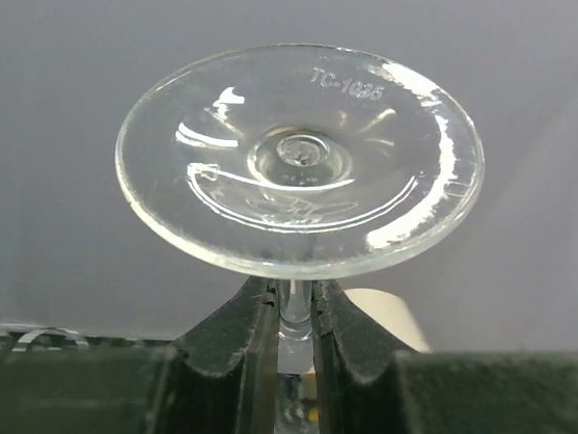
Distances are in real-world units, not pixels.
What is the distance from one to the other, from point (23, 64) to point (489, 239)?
2.700 ft

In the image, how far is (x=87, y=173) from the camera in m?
0.666

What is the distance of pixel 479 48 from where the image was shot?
2.277 ft

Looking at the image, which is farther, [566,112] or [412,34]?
[566,112]

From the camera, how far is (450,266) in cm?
95.5

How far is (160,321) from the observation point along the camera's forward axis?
861mm

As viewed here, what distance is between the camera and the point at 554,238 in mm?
745

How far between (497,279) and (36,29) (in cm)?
83.5

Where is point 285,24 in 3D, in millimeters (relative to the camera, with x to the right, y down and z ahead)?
(-4, -263, 613)

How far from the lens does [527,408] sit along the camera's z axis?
3.0 cm

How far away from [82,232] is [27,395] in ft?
2.454

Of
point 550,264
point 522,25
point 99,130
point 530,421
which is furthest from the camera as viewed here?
point 550,264

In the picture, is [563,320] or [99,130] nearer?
[99,130]

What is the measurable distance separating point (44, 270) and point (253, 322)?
749mm

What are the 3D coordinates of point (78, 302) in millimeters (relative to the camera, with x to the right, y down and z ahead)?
(-364, 148, 783)

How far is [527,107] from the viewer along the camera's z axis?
0.788 meters

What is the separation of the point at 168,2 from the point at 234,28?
0.087 m

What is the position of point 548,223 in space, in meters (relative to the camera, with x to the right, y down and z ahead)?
(0.451, 0.012, 0.760)

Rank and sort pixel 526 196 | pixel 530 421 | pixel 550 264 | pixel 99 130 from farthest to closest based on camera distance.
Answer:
pixel 526 196 > pixel 550 264 > pixel 99 130 > pixel 530 421

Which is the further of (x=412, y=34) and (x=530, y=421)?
(x=412, y=34)

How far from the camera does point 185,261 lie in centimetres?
80.6

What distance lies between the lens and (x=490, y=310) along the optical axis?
84.4 centimetres

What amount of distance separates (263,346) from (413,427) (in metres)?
0.052
